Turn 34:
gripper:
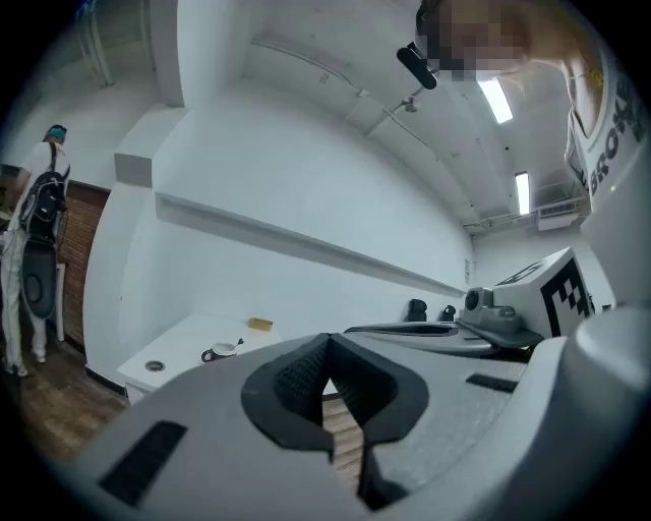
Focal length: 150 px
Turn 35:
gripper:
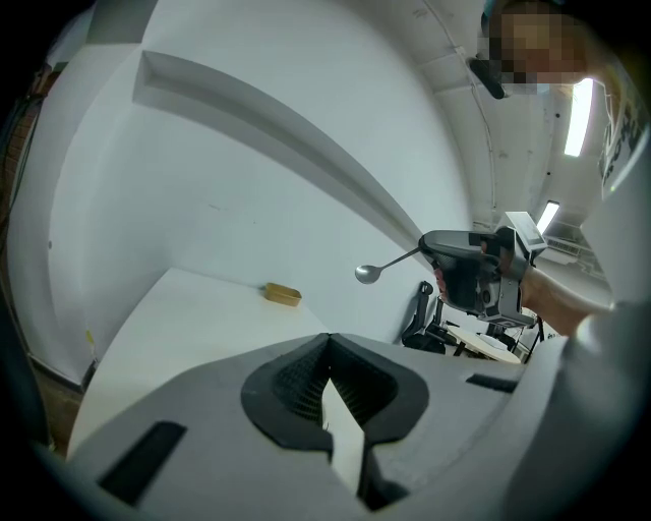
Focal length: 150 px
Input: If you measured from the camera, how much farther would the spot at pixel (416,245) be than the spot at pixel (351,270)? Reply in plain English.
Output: Around 0.50 meters deeper.
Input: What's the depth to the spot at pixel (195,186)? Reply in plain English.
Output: Somewhere near 0.45 meters.
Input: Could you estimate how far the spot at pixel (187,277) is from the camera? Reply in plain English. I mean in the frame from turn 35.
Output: 0.47 meters from the camera.
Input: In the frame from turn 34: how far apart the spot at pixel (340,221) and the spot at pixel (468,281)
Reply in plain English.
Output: Around 3.85 meters.
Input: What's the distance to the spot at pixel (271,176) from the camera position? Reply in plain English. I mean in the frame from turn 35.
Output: That's 0.61 meters.
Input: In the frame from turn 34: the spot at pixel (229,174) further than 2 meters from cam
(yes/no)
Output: no
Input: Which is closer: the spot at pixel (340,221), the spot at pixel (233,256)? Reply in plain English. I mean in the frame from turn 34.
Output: Pretty sure it's the spot at pixel (233,256).
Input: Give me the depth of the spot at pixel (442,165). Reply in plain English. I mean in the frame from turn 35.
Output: I'd say 1.29 meters.
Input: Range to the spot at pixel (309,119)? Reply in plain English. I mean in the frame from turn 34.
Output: Depth: 1.35 meters.
